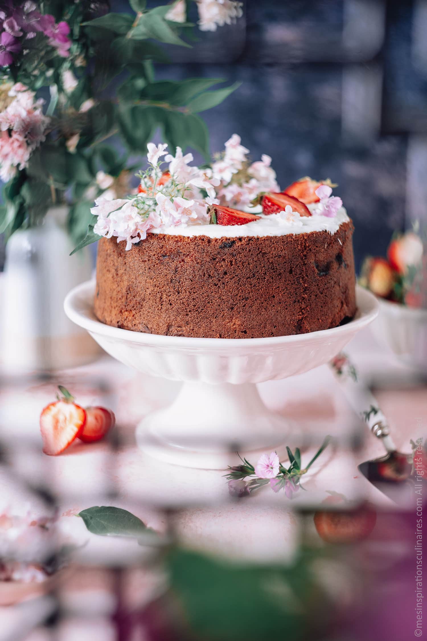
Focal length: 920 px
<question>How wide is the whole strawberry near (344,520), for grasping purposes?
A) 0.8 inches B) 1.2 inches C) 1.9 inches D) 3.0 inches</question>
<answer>B</answer>
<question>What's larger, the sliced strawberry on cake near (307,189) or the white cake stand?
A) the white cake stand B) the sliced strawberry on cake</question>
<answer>A</answer>
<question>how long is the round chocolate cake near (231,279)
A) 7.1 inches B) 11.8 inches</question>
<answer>A</answer>
